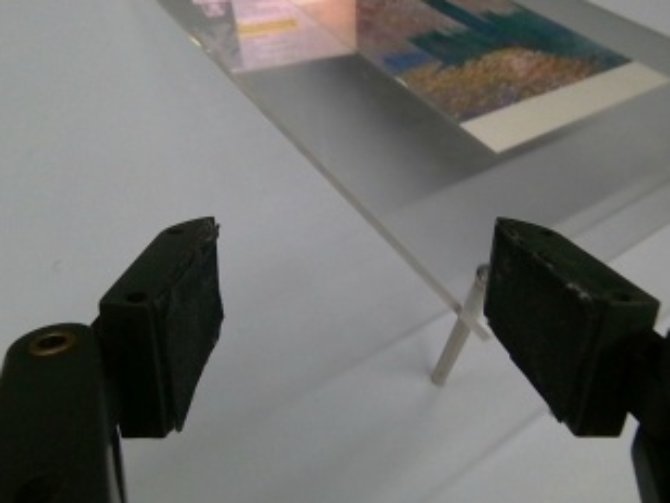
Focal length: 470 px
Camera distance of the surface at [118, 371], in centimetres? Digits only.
7.2
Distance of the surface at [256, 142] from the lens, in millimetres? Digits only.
250
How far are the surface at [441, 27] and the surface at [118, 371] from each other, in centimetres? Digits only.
26.0
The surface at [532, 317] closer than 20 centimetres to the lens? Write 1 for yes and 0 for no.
1
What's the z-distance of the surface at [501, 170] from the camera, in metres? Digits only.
0.275
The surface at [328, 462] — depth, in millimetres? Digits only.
169
